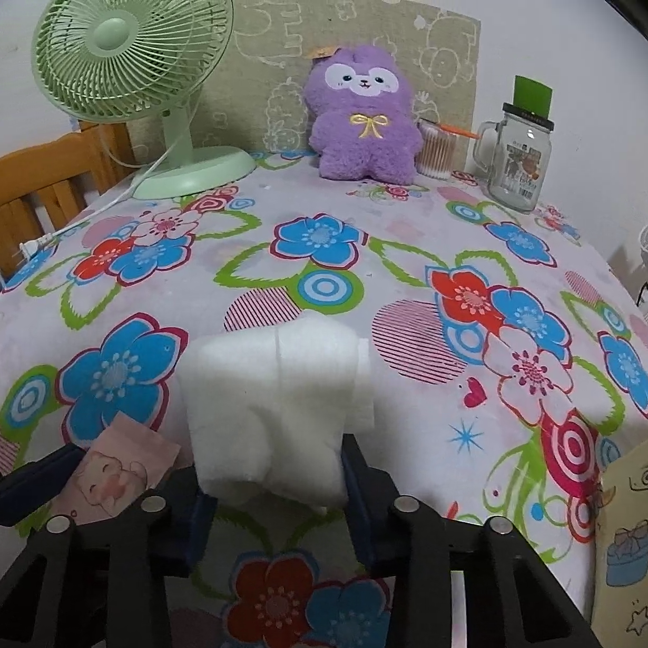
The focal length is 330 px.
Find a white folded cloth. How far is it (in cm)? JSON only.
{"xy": [276, 406], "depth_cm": 10.0}
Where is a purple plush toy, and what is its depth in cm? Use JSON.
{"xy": [364, 121], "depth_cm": 28.1}
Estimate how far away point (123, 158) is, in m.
0.421
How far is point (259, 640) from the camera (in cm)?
8.5
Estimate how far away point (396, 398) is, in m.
0.147
